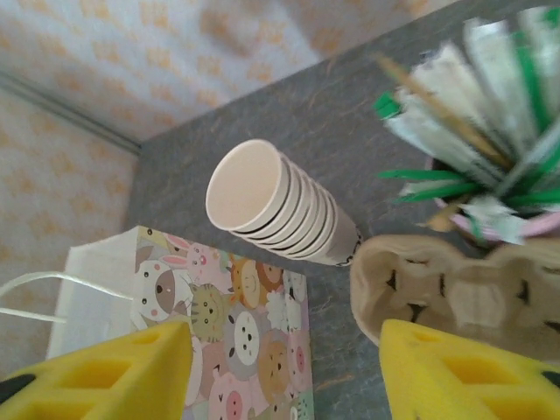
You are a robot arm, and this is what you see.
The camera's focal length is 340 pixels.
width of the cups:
85 mm
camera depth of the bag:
331 mm
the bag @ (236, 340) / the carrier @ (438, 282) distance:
202 mm
